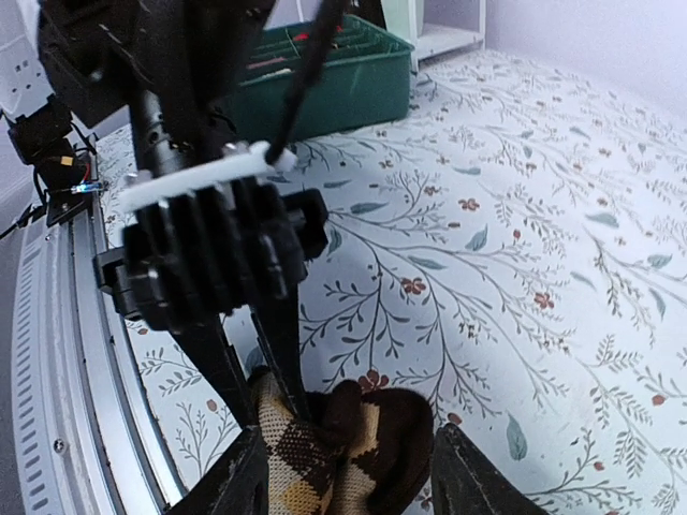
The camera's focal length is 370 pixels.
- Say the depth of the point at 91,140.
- 53.9 cm
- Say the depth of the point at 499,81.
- 46.9 cm
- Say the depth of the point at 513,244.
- 24.9 cm
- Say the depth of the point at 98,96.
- 14.8 cm
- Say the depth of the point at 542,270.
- 22.8 cm
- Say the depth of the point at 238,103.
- 33.7 cm
